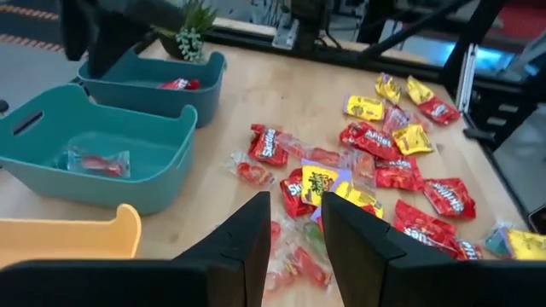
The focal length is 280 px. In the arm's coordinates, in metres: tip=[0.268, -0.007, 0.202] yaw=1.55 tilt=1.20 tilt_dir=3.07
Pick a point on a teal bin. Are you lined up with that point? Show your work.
Teal bin: pixel (57, 122)
Going straight down, the gripper lands: below the picture
Offset right in the picture ≈ -0.286 m
Offset up in the picture ≈ 0.236 m
Picture right, in the arm's axes = (cos(yaw), sin(yaw)) = (cos(1.55), sin(1.55)) = (0.021, 1.000)
Picture up, in the arm's axes = (-sin(yaw), cos(yaw)) = (-1.000, 0.021)
Move = offset right × picture right + offset up × picture up = -0.286 × (0.021, 1.000) + 0.236 × (-1.000, 0.021) = (-0.242, -0.281) m
Goal = tip + move = (0.268, -0.007) + (-0.242, -0.281) = (0.026, -0.288) m
Distance to move = √((-0.242)² + (-0.281)²) = 0.371 m
Lined up (within 0.02 m)? 0.371 ≥ 0.02, so no
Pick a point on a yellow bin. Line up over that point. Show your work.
Yellow bin: pixel (35, 239)
Going straight down, the gripper lands: below the picture
Offset right in the picture ≈ -0.224 m
Offset up in the picture ≈ 0.076 m
Picture right, in the arm's axes = (cos(yaw), sin(yaw)) = (cos(1.55), sin(1.55)) = (0.021, 1.000)
Picture up, in the arm's axes = (-sin(yaw), cos(yaw)) = (-1.000, 0.021)
Move = offset right × picture right + offset up × picture up = -0.224 × (0.021, 1.000) + 0.076 × (-1.000, 0.021) = (-0.081, -0.222) m
Goal = tip + move = (0.268, -0.007) + (-0.081, -0.222) = (0.187, -0.229) m
Distance to move = √((-0.081)² + (-0.222)²) = 0.236 m
Lined up before moving (within 0.02 m)? 0.236 ≥ 0.02, so no
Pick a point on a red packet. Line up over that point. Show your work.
Red packet: pixel (446, 192)
Going straight down, the gripper lands: below the picture
Offset right in the picture ≈ 0.268 m
Offset up in the picture ≈ 0.200 m
Picture right, in the arm's axes = (cos(yaw), sin(yaw)) = (cos(1.55), sin(1.55)) = (0.021, 1.000)
Picture up, in the arm's axes = (-sin(yaw), cos(yaw)) = (-1.000, 0.021)
Move = offset right × picture right + offset up × picture up = 0.268 × (0.021, 1.000) + 0.200 × (-1.000, 0.021) = (-0.194, 0.272) m
Goal = tip + move = (0.268, -0.007) + (-0.194, 0.272) = (0.074, 0.265) m
Distance to move = √((-0.194)² + 0.272²) = 0.334 m
Lined up before moving (within 0.02 m)? 0.334 ≥ 0.02, so no
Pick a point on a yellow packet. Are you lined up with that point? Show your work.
Yellow packet: pixel (410, 137)
Going straight down, the gripper lands: below the picture
Offset right in the picture ≈ 0.251 m
Offset up in the picture ≈ 0.315 m
Picture right, in the arm's axes = (cos(yaw), sin(yaw)) = (cos(1.55), sin(1.55)) = (0.021, 1.000)
Picture up, in the arm's axes = (-sin(yaw), cos(yaw)) = (-1.000, 0.021)
Move = offset right × picture right + offset up × picture up = 0.251 × (0.021, 1.000) + 0.315 × (-1.000, 0.021) = (-0.310, 0.258) m
Goal = tip + move = (0.268, -0.007) + (-0.310, 0.258) = (-0.042, 0.251) m
Distance to move = √((-0.310)² + 0.258²) = 0.403 m
Lined up (within 0.02 m)? 0.403 ≥ 0.02, so no
